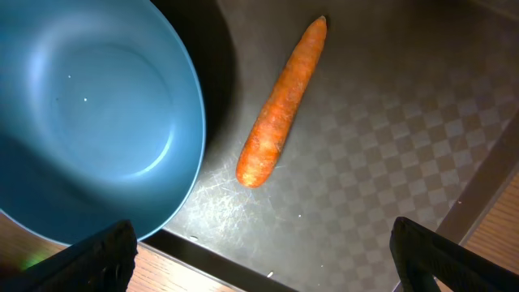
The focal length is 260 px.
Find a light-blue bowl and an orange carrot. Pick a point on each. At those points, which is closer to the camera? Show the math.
Light-blue bowl: pixel (103, 118), depth ≈ 23.1 cm
Orange carrot: pixel (268, 137), depth ≈ 19.4 cm
Comparison: 19.4 < 23.1
Closer: orange carrot
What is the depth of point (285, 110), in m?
0.190
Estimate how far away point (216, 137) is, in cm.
22.5
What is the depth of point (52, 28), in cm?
20.3
